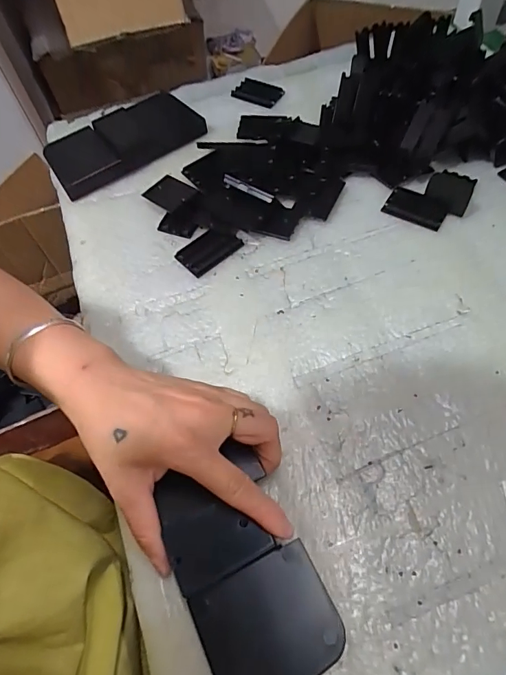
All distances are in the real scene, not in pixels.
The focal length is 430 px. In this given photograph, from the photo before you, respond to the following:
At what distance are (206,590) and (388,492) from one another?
0.418 feet

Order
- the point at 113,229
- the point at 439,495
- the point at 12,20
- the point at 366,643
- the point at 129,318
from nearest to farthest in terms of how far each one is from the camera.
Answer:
the point at 366,643 → the point at 439,495 → the point at 129,318 → the point at 113,229 → the point at 12,20

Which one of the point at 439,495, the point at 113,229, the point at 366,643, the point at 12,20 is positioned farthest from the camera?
the point at 12,20

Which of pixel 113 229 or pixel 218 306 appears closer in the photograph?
pixel 218 306

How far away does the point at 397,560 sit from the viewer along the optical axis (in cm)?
26.5

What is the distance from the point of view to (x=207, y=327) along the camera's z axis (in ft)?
1.177

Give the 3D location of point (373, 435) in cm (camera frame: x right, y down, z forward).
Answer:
(8.3, 6.8, 30.0)

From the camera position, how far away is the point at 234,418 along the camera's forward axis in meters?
0.264

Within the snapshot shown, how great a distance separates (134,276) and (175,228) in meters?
0.062

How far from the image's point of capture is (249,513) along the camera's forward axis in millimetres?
244

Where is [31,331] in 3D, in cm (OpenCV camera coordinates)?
(-14.5, -0.4, 28.7)

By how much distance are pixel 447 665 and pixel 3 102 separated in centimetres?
145.1

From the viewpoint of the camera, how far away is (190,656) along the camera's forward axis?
25.3cm

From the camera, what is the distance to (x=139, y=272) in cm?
39.4

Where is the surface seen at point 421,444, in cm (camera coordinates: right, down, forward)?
(11.5, 7.3, 29.6)

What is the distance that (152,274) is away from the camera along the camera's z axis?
392 mm

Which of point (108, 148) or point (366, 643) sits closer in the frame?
point (366, 643)

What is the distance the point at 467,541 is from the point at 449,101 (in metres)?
0.381

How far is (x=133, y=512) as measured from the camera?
0.260 m

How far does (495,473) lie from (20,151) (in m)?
1.412

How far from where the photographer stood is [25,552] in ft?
0.782

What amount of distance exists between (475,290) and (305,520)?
0.746 ft

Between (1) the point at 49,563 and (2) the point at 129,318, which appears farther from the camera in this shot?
(2) the point at 129,318
